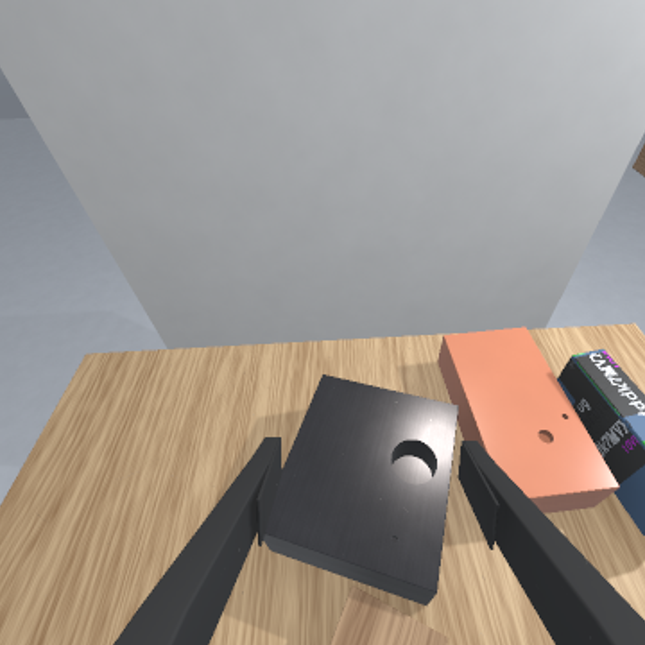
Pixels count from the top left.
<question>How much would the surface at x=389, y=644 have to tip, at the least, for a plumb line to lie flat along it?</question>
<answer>90 deg</answer>
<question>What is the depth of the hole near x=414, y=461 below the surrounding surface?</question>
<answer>3 centimeters</answer>
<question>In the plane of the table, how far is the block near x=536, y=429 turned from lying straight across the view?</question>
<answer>87 deg</answer>
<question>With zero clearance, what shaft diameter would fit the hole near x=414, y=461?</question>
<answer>4 centimeters</answer>
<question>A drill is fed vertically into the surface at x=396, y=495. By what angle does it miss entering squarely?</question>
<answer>0 deg</answer>
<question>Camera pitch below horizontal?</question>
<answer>46 deg</answer>
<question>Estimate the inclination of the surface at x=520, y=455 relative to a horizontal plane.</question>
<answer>0 deg</answer>
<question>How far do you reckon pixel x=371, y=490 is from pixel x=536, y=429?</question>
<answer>16 centimeters</answer>
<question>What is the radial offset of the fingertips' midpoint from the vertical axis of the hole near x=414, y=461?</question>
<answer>8 centimeters</answer>
